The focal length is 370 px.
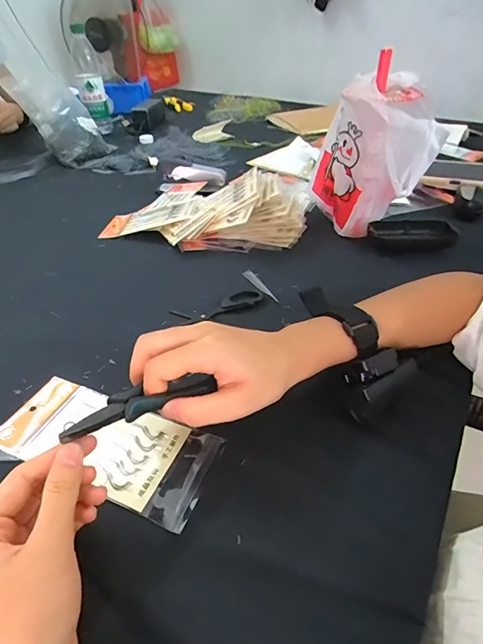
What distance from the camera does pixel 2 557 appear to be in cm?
17.9

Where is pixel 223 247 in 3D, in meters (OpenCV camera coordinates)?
(-0.026, -0.104, 0.523)

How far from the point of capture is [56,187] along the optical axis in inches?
27.34

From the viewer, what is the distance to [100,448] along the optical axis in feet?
0.95

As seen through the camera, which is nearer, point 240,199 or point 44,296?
point 44,296

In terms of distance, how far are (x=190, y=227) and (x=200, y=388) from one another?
30.6 cm

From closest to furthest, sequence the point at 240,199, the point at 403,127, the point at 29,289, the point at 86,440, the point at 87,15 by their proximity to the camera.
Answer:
the point at 86,440
the point at 403,127
the point at 29,289
the point at 240,199
the point at 87,15

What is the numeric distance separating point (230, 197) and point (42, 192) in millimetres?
384

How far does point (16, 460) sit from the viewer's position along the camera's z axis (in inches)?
11.19

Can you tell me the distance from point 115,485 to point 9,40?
2.08 meters

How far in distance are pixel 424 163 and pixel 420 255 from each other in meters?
0.11

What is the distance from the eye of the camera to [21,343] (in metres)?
0.38

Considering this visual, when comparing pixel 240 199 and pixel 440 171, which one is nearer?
pixel 240 199

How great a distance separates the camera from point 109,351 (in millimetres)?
371

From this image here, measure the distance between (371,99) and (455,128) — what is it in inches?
24.55

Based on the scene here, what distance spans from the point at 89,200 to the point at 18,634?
617 millimetres

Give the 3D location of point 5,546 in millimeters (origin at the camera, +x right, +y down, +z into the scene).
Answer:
(-120, 114, 190)

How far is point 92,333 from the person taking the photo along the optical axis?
39.2 cm

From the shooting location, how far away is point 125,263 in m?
0.48

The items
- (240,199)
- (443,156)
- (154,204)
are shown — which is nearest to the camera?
(240,199)

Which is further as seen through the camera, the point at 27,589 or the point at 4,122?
the point at 4,122

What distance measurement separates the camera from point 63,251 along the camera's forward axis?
1.723 ft

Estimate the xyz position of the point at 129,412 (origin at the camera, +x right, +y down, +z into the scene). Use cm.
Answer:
(-7.3, 5.9, 24.2)
